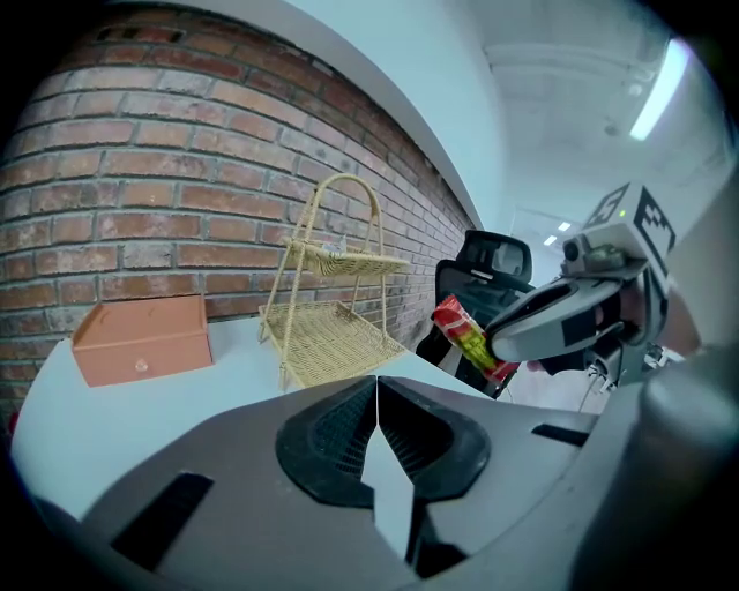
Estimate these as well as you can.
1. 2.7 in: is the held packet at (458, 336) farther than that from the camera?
yep
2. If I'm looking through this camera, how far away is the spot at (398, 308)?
38.2 in
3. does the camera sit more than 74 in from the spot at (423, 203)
nope
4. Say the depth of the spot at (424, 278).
42.9 in
